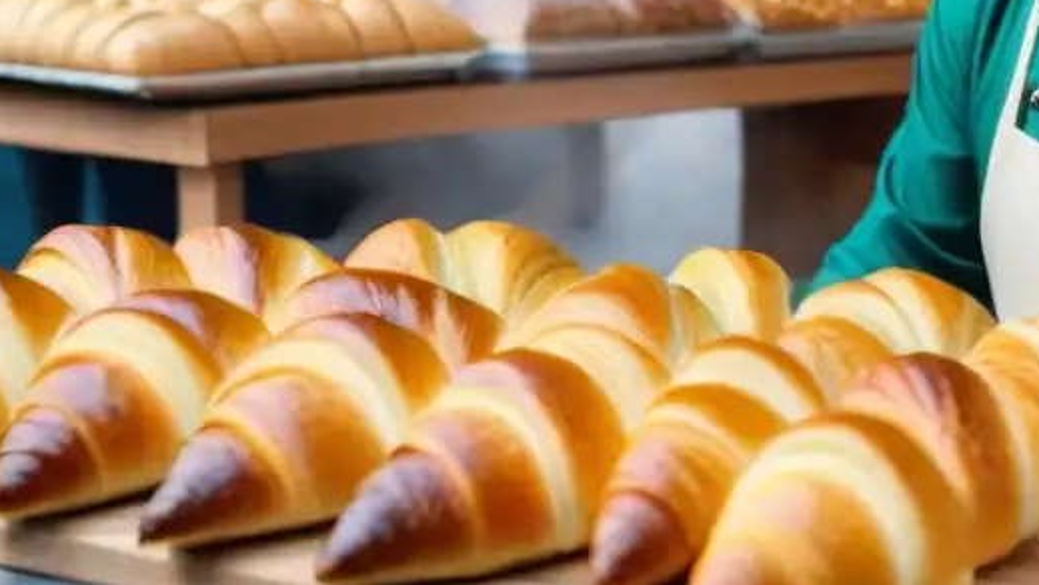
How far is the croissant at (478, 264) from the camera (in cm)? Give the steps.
Edges: (344, 261), (582, 274)
True span ≈ 18.0 cm
Span in the image = sqrt((582 - 344)^2 + (274 - 261)^2) = 238 px
Focal length ≈ 2580 px
Depth = focal length * true span / span in the image = 2580 * 18.0 / 238 = 195.1 cm
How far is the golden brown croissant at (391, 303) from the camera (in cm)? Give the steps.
Edges: (287, 294), (498, 338)
True span ≈ 14.5 cm
Span in the image = sqrt((498 - 287)^2 + (338 - 294)^2) = 216 px
Depth = focal length * true span / span in the image = 2580 * 14.5 / 216 = 173.2 cm
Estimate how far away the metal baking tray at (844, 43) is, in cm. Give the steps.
Edges: (747, 45), (919, 36)
True span ≈ 32.3 cm
Span in the image = sqrt((919 - 747)^2 + (45 - 36)^2) = 172 px
Depth = focal length * true span / span in the image = 2580 * 32.3 / 172 = 484.5 cm
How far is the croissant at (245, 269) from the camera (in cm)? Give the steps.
Edges: (174, 245), (335, 264)
True span ≈ 12.1 cm
Span in the image = sqrt((335 - 174)^2 + (264 - 245)^2) = 162 px
Depth = focal length * true span / span in the image = 2580 * 12.1 / 162 = 192.7 cm
